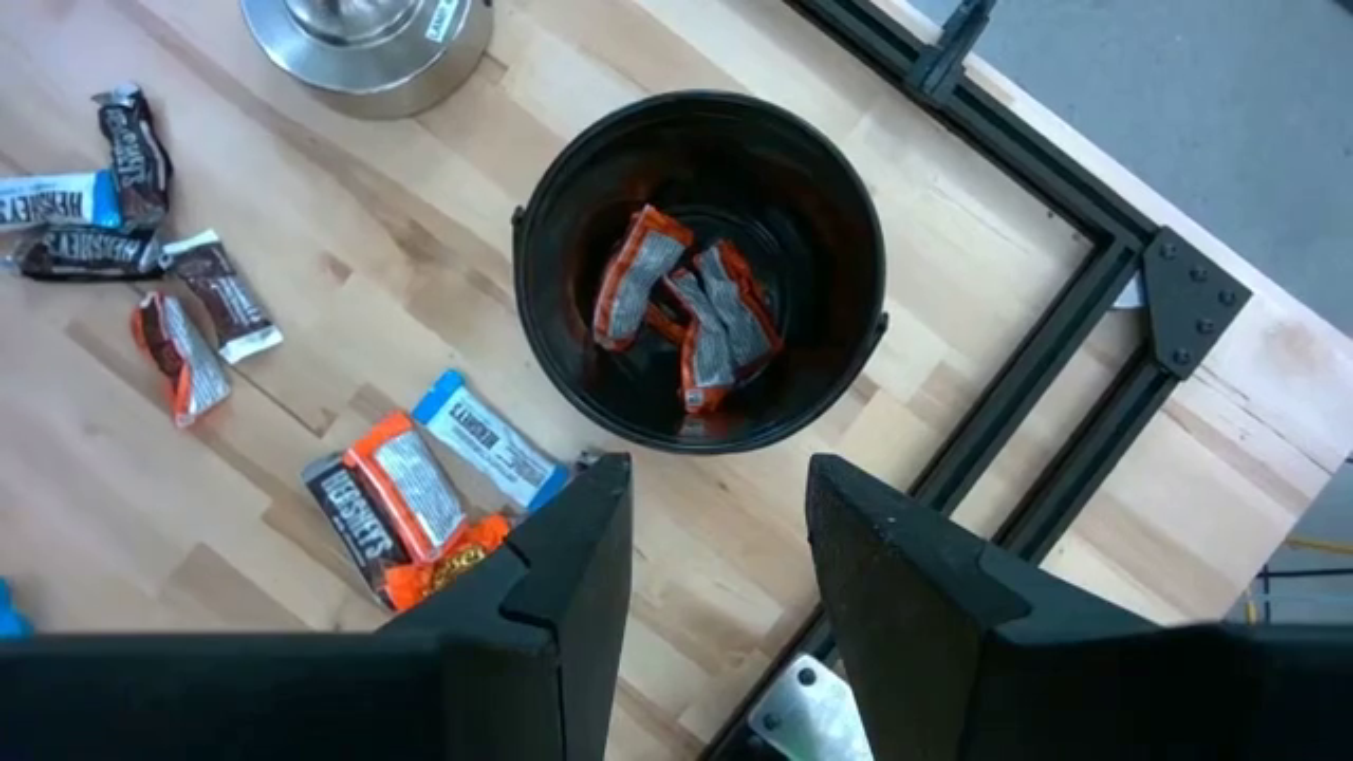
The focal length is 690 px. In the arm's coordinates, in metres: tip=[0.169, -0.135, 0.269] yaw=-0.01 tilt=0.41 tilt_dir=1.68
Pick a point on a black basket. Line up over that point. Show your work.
Black basket: at (793, 201)
Going straight down, the gripper lands at: (724, 443)
Error right in the picture ≈ 0.036 m
Error up in the picture ≈ 0.116 m
Picture right, in the arm's axes = (cos(yaw), sin(yaw)) = (cos(-0.01), sin(-0.01)) = (1.000, -0.010)
Picture up, in the arm's axes = (-sin(yaw), cos(yaw)) = (0.010, 1.000)
Move = error right · picture right + error up · picture up = 0.036 · (1.000, -0.010) + 0.116 · (0.010, 1.000) = (0.037, 0.116) m
Target = tip + move = (0.169, -0.135) + (0.037, 0.116) = (0.206, -0.019) m
Length of the move = √(0.037² + 0.116²) = 0.122 m
Lined up already (within 0.02 m)? 0.122 ≥ 0.02, so no
